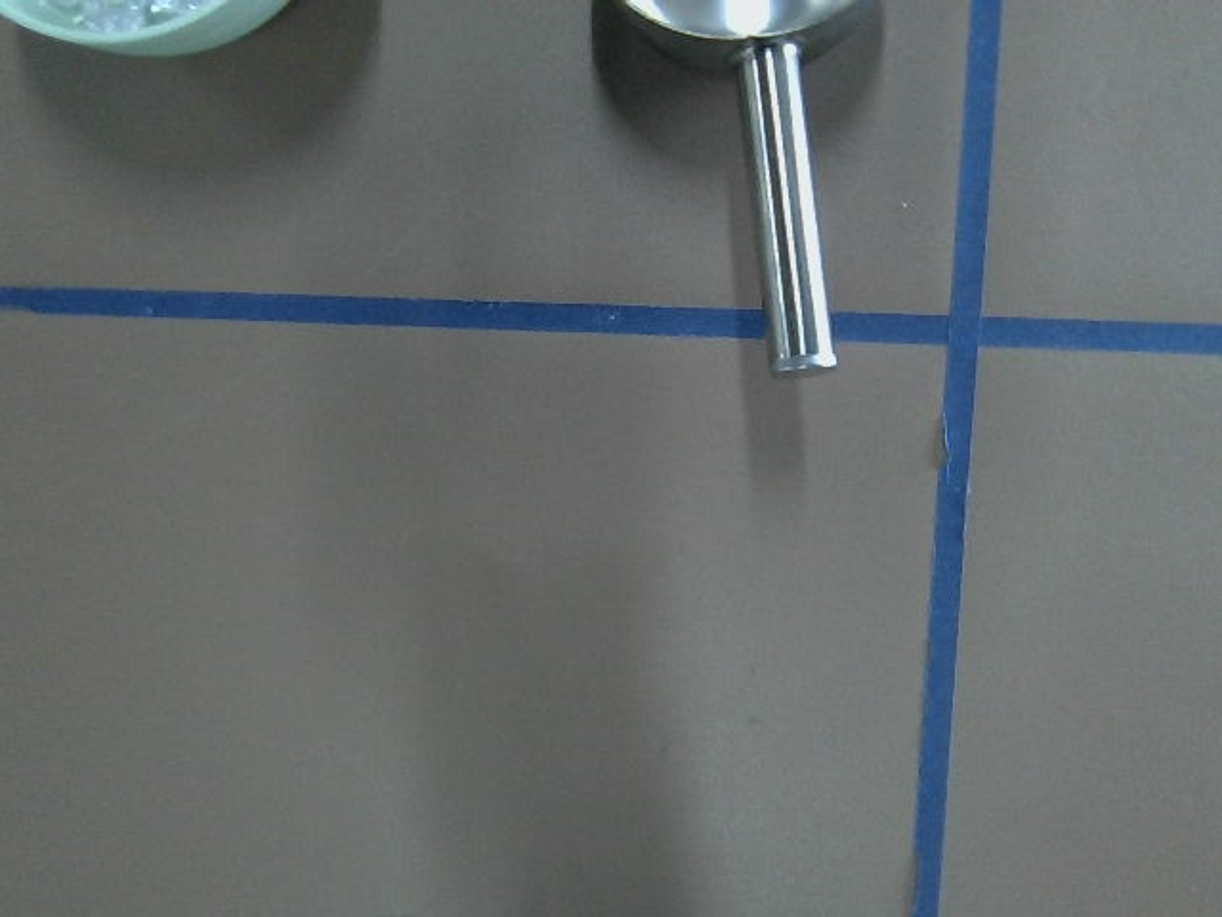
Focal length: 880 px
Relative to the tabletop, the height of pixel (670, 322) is 0 mm.
